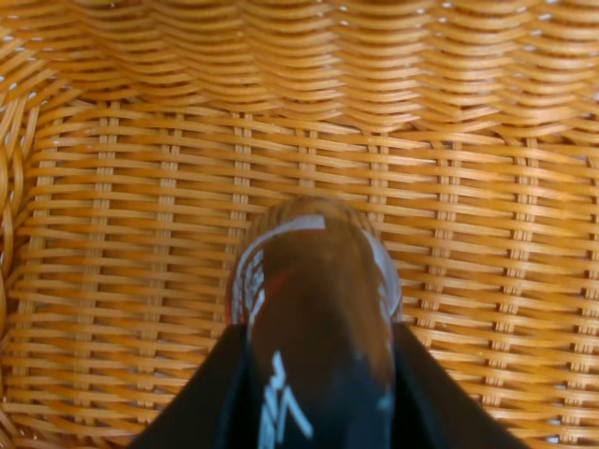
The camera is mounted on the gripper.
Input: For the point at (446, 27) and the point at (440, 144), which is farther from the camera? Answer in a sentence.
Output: Out of the point at (446, 27) and the point at (440, 144), the one further from the camera is the point at (440, 144).
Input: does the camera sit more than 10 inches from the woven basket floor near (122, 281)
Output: No
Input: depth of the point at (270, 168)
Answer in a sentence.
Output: The camera is separated from the point at (270, 168) by 7 inches.
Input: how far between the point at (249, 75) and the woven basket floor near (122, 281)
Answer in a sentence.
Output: From the point at (249, 75) to the woven basket floor near (122, 281) it is 3 inches.
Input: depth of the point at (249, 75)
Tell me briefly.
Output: The depth of the point at (249, 75) is 7 inches.
